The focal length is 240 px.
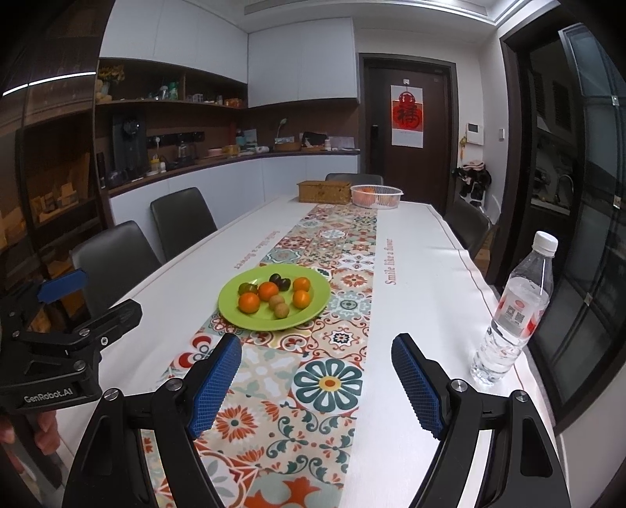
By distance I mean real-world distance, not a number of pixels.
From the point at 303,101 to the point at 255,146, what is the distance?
74.1 centimetres

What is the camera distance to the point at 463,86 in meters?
1.496

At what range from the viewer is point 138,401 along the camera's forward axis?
0.060m

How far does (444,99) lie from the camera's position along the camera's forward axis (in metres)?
1.764

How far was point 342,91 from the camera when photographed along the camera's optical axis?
5.321ft

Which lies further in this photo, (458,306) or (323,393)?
(458,306)

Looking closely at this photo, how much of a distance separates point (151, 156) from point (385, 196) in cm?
156.8

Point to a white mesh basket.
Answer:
(376, 196)

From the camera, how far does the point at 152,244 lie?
3.375 feet

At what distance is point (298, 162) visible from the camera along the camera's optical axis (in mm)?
2034

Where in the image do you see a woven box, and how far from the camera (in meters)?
[324,192], 1.152 meters

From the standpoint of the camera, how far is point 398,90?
1853 millimetres

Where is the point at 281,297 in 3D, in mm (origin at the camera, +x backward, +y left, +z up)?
(-432, 64, -51)

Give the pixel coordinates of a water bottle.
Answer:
[513, 309]

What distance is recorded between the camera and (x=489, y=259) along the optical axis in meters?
1.707

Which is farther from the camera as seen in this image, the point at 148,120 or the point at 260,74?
the point at 260,74

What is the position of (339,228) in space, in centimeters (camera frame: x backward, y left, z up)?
(-83.1, -8.1, 14.0)

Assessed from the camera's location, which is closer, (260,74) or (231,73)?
(231,73)

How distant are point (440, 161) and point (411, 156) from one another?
0.315 metres

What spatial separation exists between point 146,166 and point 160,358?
1.487 metres

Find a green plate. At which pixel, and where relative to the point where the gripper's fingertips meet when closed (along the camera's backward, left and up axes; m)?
(309, 309), offset (-0.290, 0.013, -0.034)
